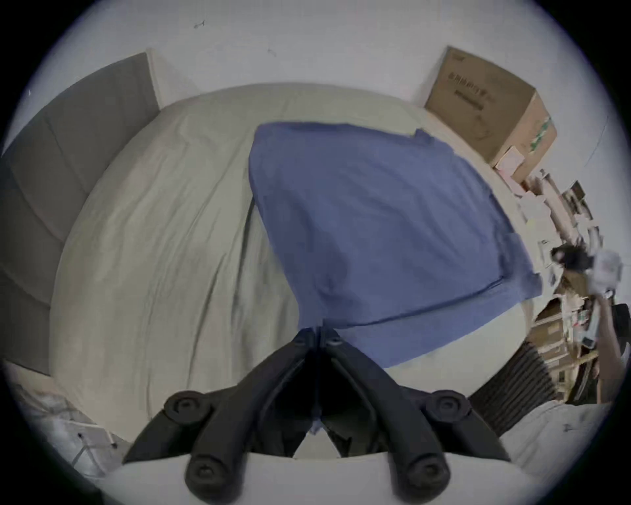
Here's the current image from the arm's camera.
If I'm looking through this camera, how far away is the point at (173, 257)?
7.4 inches
Not the pixel distance, the real one: how far is the point at (195, 246) from the point at (173, 257)?
1.3 inches
Q: distance between the point at (219, 143) and the point at (285, 276)?
12.8 inches
Distance of the point at (219, 143) from the lens?
12.2 inches
Report the depth value at the point at (285, 276).
7.6 inches
How far does the camera sit from the point at (240, 351)?
6.1 inches
Which of the point at (453, 190) and the point at (195, 246) is at the front, depth-wise?
the point at (195, 246)
